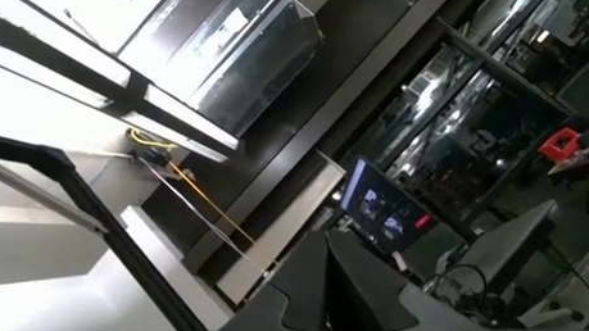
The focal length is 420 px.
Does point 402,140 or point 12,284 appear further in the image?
point 402,140

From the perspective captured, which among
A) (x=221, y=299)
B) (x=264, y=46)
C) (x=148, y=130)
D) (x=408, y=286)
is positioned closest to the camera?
(x=408, y=286)

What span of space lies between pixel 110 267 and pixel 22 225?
1.044m

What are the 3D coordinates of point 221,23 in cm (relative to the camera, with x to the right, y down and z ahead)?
(-48.3, -93.2, 276.8)

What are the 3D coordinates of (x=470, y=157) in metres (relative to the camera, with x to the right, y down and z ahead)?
(1.714, -0.079, 4.098)

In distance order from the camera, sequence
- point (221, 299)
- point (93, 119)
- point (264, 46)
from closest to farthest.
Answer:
1. point (93, 119)
2. point (264, 46)
3. point (221, 299)

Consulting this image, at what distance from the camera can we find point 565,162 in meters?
2.683

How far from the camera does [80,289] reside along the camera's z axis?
3482 millimetres

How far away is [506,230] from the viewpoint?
1.495 m

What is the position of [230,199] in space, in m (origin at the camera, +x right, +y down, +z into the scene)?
(-0.598, 0.318, 3.883)

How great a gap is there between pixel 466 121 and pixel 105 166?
335.5 centimetres

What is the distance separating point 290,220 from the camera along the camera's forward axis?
3.896m

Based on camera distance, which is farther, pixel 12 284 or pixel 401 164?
pixel 401 164

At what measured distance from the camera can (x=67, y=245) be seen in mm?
3473

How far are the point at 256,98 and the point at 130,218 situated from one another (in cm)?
164.9

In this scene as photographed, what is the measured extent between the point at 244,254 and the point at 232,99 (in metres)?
1.450

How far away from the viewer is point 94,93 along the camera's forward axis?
152.8cm

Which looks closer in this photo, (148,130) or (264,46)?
(148,130)

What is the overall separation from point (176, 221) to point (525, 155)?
3323 mm

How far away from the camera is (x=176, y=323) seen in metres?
0.775

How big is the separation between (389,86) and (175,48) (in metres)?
2.064

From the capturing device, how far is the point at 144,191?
4.041 m

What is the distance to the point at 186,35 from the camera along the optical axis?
2634mm
